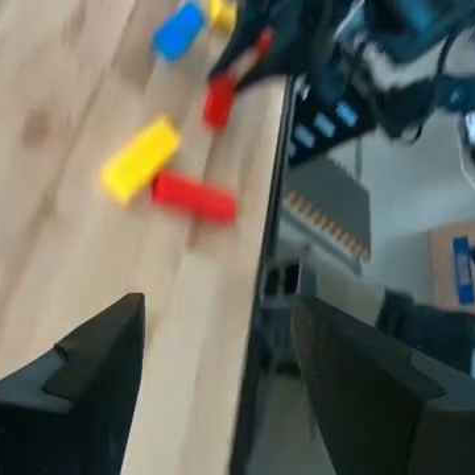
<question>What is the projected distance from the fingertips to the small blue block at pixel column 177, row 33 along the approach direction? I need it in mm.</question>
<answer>Approx. 381 mm.</answer>
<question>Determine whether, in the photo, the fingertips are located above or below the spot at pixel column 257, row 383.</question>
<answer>The fingertips appear above the spot at pixel column 257, row 383 in the photo.</answer>
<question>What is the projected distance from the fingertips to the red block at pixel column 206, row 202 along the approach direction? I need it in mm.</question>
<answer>Approx. 294 mm.</answer>
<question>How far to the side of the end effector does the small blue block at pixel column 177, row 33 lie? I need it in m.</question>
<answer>Something like 0.022 m to the left.</answer>
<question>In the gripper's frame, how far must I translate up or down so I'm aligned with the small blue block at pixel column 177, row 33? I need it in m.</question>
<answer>Move the gripper 0.106 m up.</answer>
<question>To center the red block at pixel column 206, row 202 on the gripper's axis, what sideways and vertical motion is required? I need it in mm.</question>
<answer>You'd move 7 mm to the right and 47 mm down.</answer>
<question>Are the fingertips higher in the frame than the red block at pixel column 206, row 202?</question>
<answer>No.</answer>
